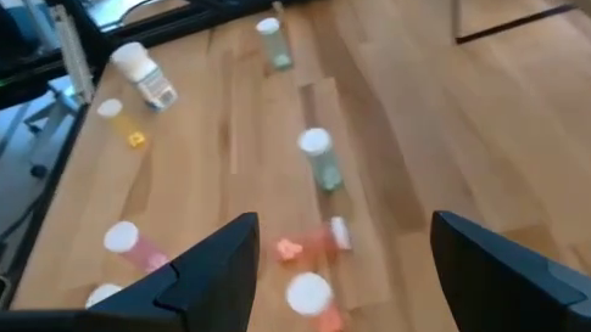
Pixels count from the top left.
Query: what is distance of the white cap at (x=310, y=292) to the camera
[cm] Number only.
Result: 24.9
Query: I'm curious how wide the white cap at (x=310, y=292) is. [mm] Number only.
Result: 29
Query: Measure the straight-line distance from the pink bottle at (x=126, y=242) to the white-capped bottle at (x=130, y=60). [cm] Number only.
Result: 26.0
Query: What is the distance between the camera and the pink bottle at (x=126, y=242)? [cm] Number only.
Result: 31.5
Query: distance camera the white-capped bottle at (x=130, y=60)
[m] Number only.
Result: 0.479
